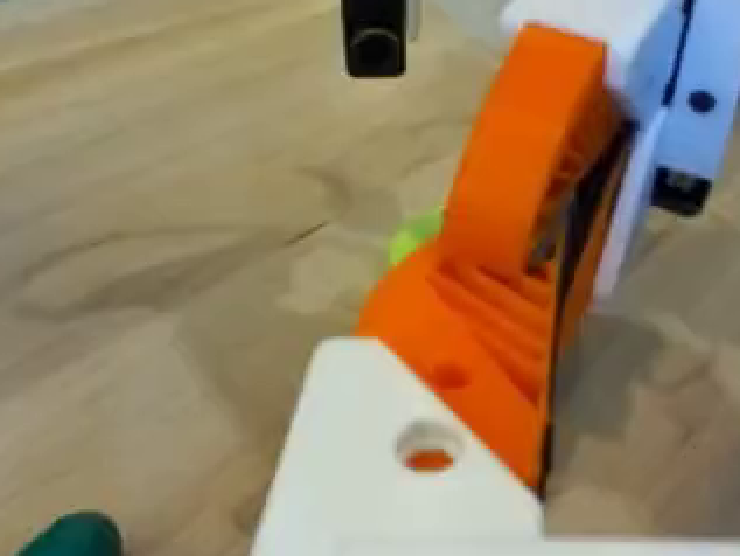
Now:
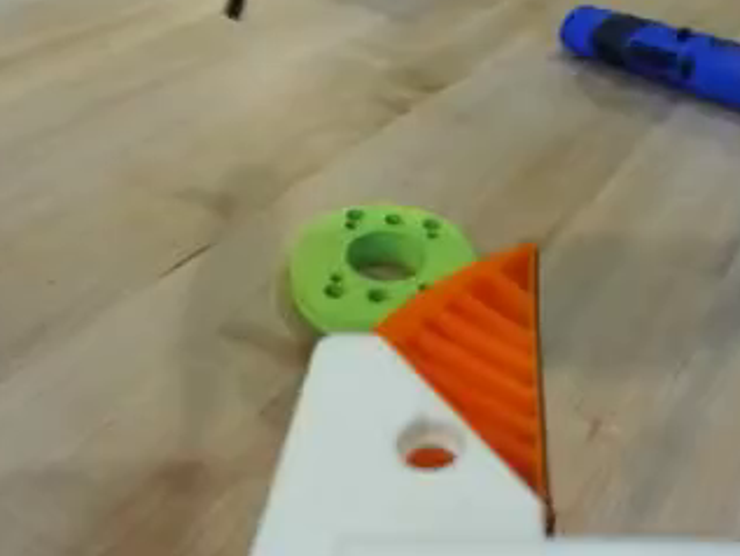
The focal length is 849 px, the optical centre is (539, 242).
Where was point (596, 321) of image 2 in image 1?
[695, 330]
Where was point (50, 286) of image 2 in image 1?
[185, 244]
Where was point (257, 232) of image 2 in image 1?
[375, 212]
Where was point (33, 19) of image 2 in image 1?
out of view
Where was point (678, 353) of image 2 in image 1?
out of view
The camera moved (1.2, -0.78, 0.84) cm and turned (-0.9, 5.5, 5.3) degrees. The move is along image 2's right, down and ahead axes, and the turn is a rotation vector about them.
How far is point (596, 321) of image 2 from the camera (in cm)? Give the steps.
Same point in image 1: (695, 330)
Lens distortion: small
Corrected for the turn = (695, 330) rotated by (0.9, -5.5, -5.3) degrees = (619, 305)
Shift in x = 619 - 596 = 23 px
Pixels from centre = 619 - 539 = 80 px
Depth = (focal length * move right - pixels from centre * move ahead) / shift = (849 * 1.2 - 80 * 0.84) / 23 = (1018.8 - 67.2) / 23 = 951.6 / 23 = 41.4 cm
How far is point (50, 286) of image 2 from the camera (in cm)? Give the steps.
Same point in image 1: (185, 244)
Lens distortion: small
Corrected for the turn = (185, 244) rotated by (0.9, -5.5, -5.3) degrees = (86, 269)
Shift in x = 86 - 50 = 36 px
Pixels from centre = 86 - 539 = -453 px
Depth = (focal length * move right - pixels from centre * move ahead) / shift = (849 * 1.2 - (-453) * 0.84) / 36 = (1018.8 - (-380.52)) / 36 = 1399.32 / 36 = 38.9 cm
